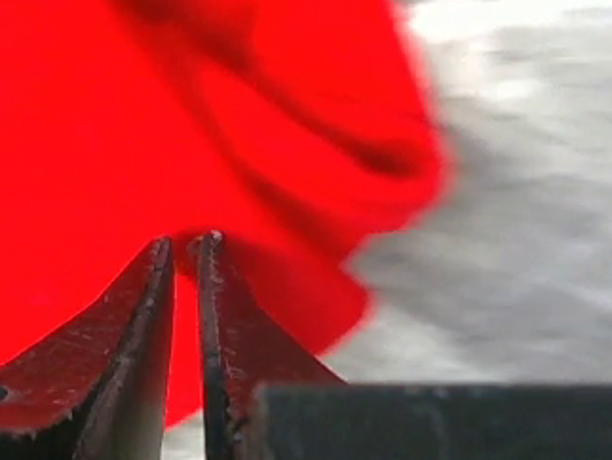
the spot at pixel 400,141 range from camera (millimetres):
150
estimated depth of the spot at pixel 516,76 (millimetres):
154
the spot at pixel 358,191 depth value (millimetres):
149
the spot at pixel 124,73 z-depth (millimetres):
153
